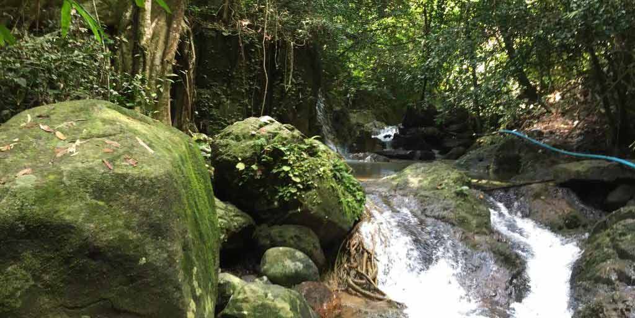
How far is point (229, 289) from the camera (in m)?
3.21
